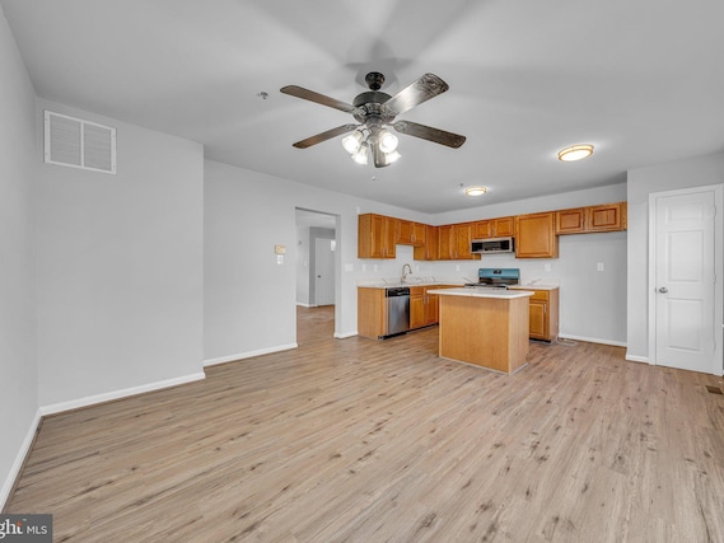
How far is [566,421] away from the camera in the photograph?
2430 mm

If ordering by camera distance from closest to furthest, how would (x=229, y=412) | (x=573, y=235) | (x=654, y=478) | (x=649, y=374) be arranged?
(x=654, y=478), (x=229, y=412), (x=649, y=374), (x=573, y=235)

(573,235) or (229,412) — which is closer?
(229,412)

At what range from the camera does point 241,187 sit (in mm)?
4231

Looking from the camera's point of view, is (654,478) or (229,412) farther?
(229,412)

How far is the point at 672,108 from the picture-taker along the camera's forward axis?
251 cm

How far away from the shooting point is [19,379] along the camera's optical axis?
2104 mm

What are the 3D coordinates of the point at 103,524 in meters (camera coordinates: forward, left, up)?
(1.52, 1.24, -1.21)

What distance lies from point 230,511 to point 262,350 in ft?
9.68

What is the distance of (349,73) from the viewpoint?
2136 mm

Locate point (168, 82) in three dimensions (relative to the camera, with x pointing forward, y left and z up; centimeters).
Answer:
(233, 142, 140)

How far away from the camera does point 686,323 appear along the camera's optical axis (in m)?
3.60

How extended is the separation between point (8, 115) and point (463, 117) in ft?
10.4

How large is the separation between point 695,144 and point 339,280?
486 centimetres

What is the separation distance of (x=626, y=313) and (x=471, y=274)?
2.70 meters

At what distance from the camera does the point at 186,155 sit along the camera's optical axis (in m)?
3.34

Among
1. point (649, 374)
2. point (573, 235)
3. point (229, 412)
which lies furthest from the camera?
point (573, 235)

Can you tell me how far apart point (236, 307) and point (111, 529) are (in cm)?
284

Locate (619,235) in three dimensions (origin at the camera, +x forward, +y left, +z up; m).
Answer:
(4.74, -4.06, 0.56)

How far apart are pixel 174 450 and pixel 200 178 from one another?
2631mm

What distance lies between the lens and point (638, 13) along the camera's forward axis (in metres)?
1.59

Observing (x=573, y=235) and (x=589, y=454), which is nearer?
(x=589, y=454)

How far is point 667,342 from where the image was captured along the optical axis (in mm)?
3736
